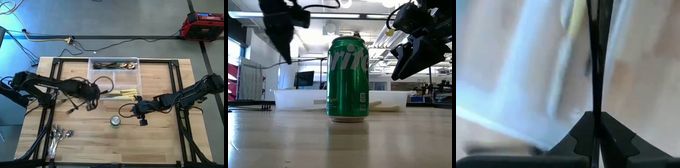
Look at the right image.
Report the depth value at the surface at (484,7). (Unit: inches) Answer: 10.4 inches or so.
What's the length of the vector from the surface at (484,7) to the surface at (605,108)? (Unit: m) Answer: Around 0.223 metres, point to point.
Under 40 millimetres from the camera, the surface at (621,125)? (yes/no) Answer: no
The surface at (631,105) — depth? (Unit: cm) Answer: It's roughly 21.5 centimetres from the lens.
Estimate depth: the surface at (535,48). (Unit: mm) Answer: The depth is 243 millimetres.
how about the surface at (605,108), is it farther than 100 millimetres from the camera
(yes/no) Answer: yes
